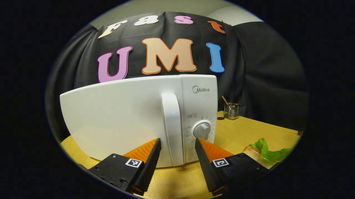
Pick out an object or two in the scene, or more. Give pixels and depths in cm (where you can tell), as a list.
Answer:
- dial (202,130): 14.3 cm
- wooden table (249,129): 29.8 cm
- white microwave (122,119): 11.7 cm
- green lettuce leaf (263,153)

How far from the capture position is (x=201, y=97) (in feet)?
0.46

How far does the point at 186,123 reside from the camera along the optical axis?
13.9cm

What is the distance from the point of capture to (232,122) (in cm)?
41.2

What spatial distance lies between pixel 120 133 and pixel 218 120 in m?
0.51

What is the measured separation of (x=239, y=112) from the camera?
0.69m

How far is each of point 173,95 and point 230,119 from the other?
48.8 centimetres

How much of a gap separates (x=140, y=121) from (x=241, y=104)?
33.83 inches

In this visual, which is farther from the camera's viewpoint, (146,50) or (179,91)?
(146,50)

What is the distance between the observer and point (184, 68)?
0.50 metres

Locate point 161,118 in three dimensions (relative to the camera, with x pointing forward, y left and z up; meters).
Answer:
(0.129, 0.023, -0.030)

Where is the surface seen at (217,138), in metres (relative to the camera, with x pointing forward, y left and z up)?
(0.295, -0.162, -0.170)

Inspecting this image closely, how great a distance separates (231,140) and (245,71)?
677mm

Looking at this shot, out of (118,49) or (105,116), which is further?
(118,49)

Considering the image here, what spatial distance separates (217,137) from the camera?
301 mm

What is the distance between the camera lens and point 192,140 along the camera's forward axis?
5.71 inches

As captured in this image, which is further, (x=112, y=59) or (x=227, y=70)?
(x=227, y=70)

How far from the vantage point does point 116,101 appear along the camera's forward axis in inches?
4.37
